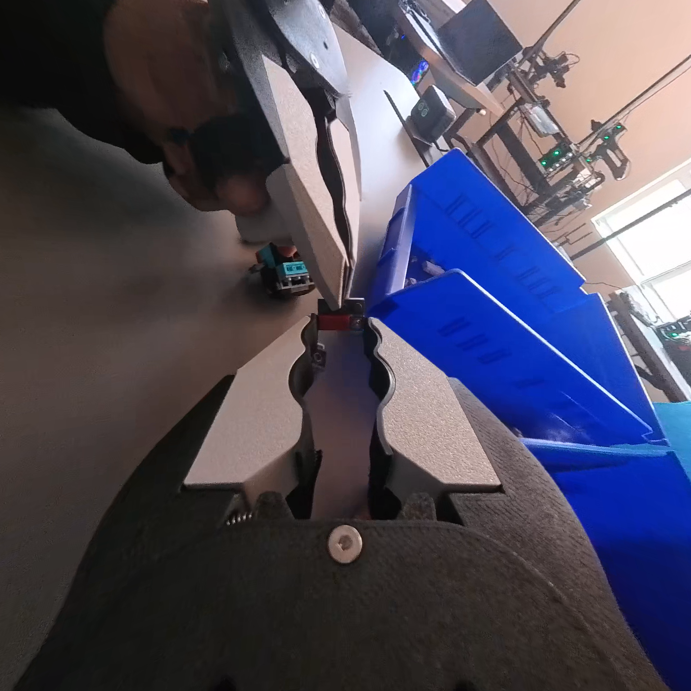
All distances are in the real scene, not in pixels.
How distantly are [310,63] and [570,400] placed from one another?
297 mm

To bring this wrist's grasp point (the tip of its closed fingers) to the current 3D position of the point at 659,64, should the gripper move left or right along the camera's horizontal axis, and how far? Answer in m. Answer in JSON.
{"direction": "right", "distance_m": 2.589}

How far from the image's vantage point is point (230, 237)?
22.2 centimetres

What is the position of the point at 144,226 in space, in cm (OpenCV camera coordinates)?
(-13.0, -7.7, 18.7)

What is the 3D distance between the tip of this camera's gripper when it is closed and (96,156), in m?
0.198

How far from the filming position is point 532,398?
26.4 cm

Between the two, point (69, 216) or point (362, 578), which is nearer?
point (362, 578)

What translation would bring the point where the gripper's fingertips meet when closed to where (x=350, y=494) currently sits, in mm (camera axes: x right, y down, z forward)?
(5, 111, 35)

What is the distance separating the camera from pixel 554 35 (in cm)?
271.8

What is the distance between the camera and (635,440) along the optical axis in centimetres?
26.7

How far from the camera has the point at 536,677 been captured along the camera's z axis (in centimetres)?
3.8

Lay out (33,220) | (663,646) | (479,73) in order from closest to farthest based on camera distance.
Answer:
(33,220)
(663,646)
(479,73)

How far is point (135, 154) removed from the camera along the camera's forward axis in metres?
0.180

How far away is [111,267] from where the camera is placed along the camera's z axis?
16.6 cm

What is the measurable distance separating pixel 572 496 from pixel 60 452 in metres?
0.434

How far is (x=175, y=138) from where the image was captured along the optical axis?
0.156 m

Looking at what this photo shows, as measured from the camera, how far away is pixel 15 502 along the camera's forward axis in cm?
11.2

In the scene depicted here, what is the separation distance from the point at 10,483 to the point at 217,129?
16.7 cm

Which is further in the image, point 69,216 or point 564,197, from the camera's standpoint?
point 564,197

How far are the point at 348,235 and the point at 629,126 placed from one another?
4089mm

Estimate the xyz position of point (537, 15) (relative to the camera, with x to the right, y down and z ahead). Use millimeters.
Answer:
(1894, -3247, 2854)

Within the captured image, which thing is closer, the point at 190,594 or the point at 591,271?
the point at 190,594

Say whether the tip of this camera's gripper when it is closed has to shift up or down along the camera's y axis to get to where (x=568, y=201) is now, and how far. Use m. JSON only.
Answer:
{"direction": "up", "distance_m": 1.194}

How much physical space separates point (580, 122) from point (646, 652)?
4.017m

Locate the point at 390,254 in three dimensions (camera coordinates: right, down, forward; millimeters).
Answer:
(39, -79, 251)

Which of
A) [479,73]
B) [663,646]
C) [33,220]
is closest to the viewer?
[33,220]

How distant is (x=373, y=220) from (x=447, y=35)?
150.9 cm
